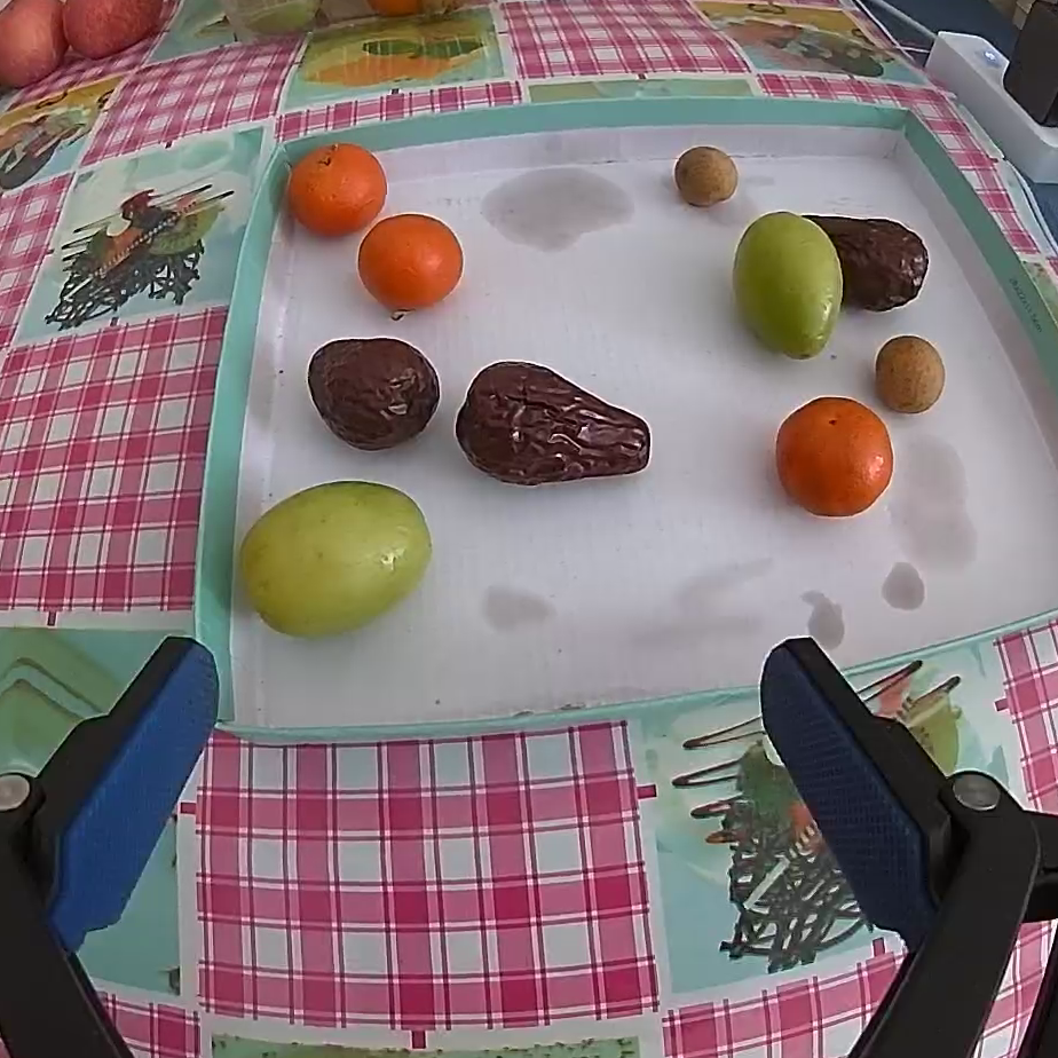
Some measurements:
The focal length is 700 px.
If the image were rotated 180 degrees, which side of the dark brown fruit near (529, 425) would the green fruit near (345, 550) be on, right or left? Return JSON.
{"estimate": "right"}
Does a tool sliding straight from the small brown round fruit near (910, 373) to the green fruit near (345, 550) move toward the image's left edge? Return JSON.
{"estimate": "yes"}
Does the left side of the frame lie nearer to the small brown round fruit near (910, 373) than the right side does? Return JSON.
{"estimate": "no"}
